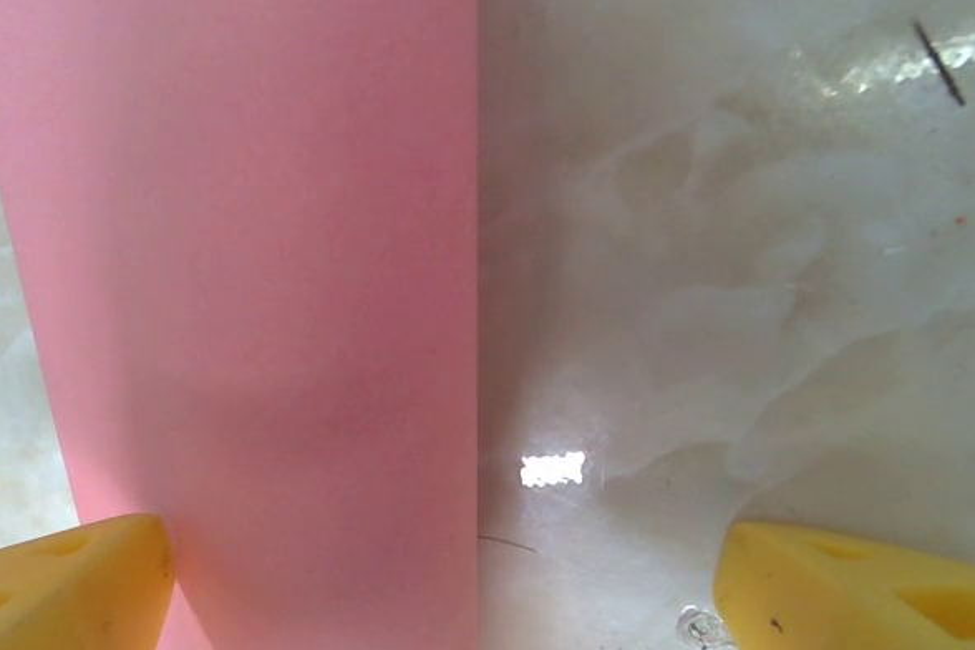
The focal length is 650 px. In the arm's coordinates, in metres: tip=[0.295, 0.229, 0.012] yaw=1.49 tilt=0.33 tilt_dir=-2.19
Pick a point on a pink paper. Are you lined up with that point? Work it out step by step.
Pink paper: at (226, 83)
Spot straight below the gripper: (467, 516)
Offset right in the image ≈ -0.032 m
Offset up in the image ≈ 0.064 m
Image right, in the arm's axes = (cos(yaw), sin(yaw)) = (cos(1.49), sin(1.49)) = (0.081, 0.997)
Image up, in the arm's axes = (-sin(yaw), cos(yaw)) = (-0.997, 0.081)
Move = offset right · image right + offset up · image up = -0.032 · (0.081, 0.997) + 0.064 · (-0.997, 0.081) = (-0.066, -0.027) m
Goal = tip + move = (0.295, 0.229) + (-0.066, -0.027) = (0.229, 0.202) m
Length of the move = √((-0.066)² + (-0.027)²) = 0.071 m
Lined up (within 0.02 m)? 0.071 ≥ 0.02, so no
